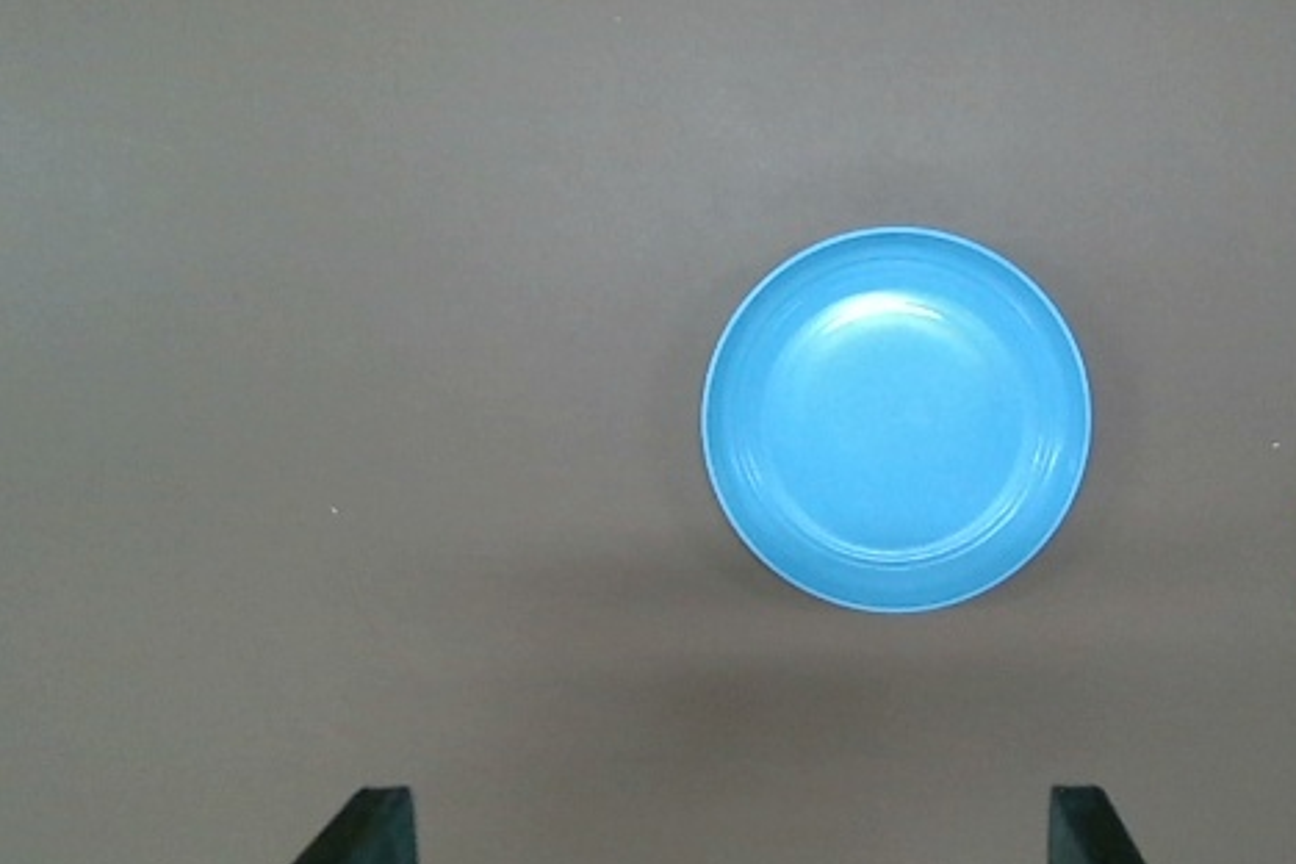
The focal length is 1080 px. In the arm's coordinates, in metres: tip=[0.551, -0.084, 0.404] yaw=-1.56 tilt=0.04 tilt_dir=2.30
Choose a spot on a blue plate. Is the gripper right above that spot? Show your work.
Blue plate: pixel (895, 400)
Going straight down, the gripper lands at: (806, 437)
Offset right in the picture ≈ 0.046 m
Offset up in the picture ≈ 0.019 m
Picture right, in the arm's axes = (cos(yaw), sin(yaw)) = (cos(-1.56), sin(-1.56)) = (0.011, -1.000)
Picture up, in the arm's axes = (-sin(yaw), cos(yaw)) = (1.000, 0.011)
Move = offset right × picture right + offset up × picture up = 0.046 × (0.011, -1.000) + 0.019 × (1.000, 0.011) = (0.020, -0.046) m
New position = tip + move = (0.551, -0.084) + (0.020, -0.046) = (0.571, -0.130) m
Length of the move = √(0.020² + (-0.046)²) = 0.050 m
Lined up (within 0.02 m)? 0.050 ≥ 0.02, so no
